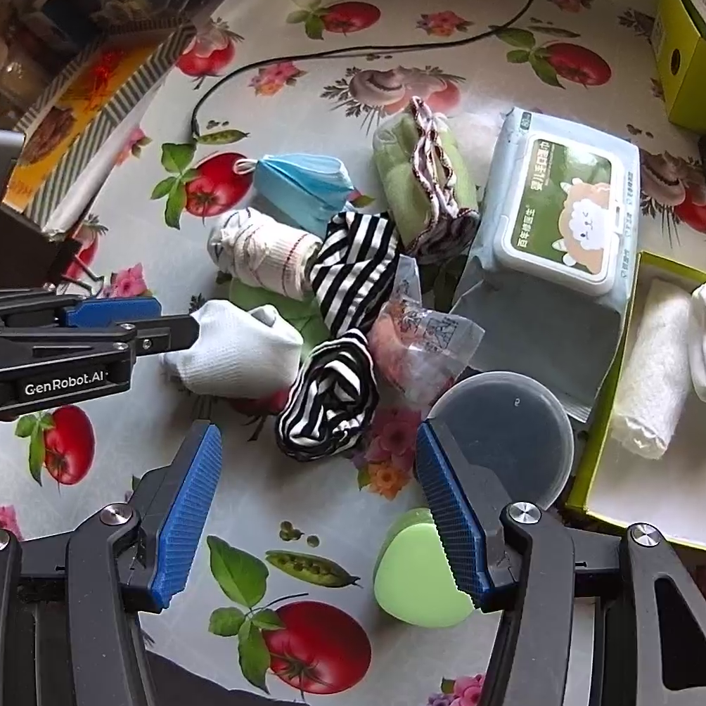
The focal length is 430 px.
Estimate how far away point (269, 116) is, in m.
0.362
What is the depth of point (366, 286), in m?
0.249
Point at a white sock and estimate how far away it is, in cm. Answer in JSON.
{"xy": [242, 354], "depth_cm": 23.5}
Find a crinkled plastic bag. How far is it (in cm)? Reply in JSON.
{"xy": [422, 348], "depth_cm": 21.6}
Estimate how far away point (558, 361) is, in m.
0.191
